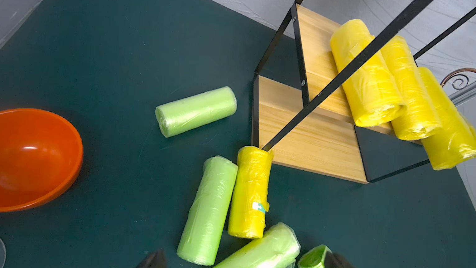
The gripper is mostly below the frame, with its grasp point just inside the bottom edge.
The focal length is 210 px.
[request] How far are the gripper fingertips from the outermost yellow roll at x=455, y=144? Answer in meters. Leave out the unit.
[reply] 0.30
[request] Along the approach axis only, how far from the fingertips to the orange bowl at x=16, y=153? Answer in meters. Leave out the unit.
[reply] 0.16
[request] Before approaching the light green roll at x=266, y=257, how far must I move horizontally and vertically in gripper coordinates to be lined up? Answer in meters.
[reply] right by 0.03 and down by 0.17
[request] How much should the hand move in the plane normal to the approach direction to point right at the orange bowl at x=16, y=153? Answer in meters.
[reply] left by 0.28 and down by 0.04
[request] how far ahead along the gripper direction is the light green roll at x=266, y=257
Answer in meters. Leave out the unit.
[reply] 0.13
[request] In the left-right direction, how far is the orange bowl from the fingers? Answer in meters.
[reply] left by 0.28
